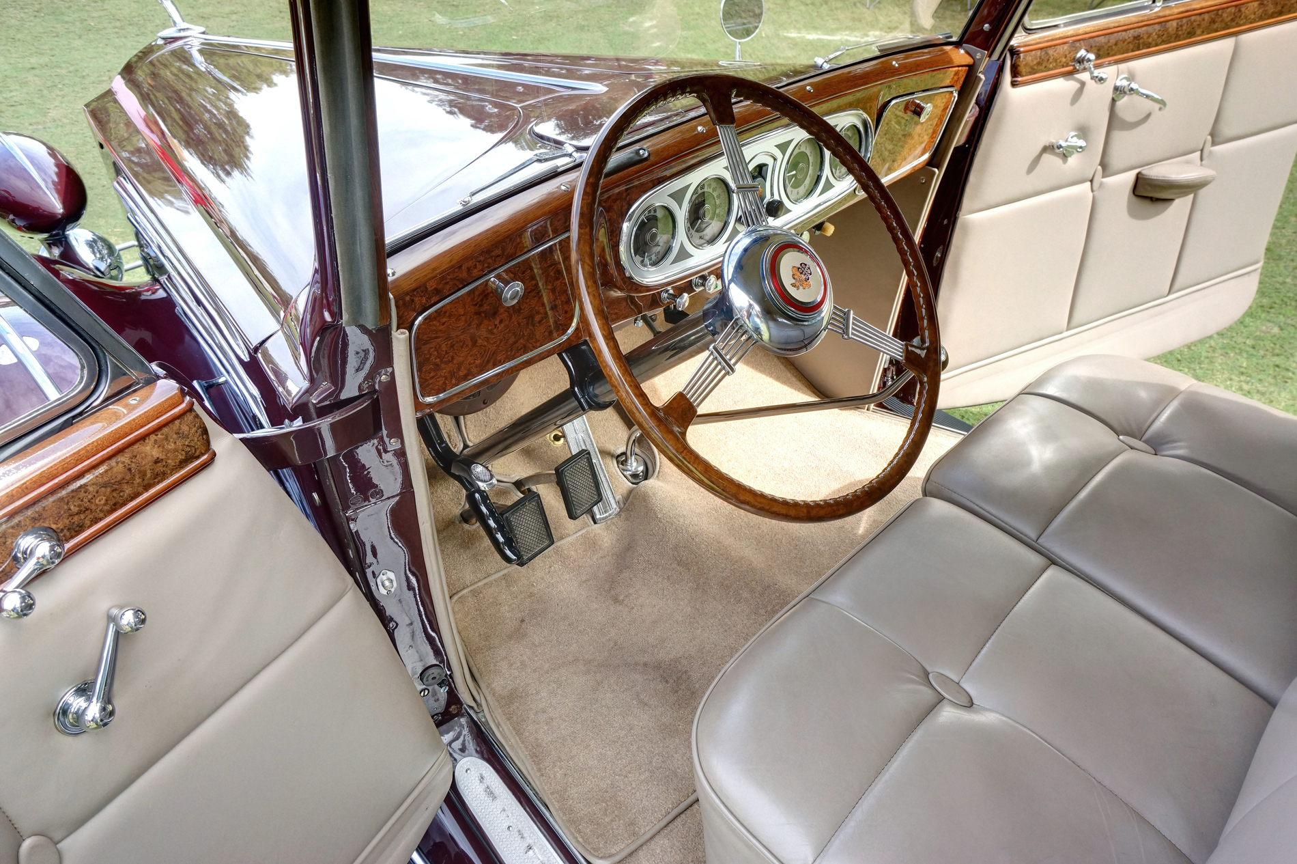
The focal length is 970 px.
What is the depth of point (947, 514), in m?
1.146
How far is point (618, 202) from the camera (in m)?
1.105
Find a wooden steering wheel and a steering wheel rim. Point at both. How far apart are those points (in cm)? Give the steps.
Wooden steering wheel: at (758, 296), depth: about 101.4 cm
Steering wheel rim: at (618, 362), depth: about 94.2 cm
Offset in the image plane: about 16.2 cm
Depth offset = 101.4 - 94.2 = 7.2 cm
Total distance = sqrt(offset in the image plane^2 + depth offset^2) = sqrt(16.2^2 + 7.2^2) = 17.7 cm
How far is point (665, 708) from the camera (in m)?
1.411
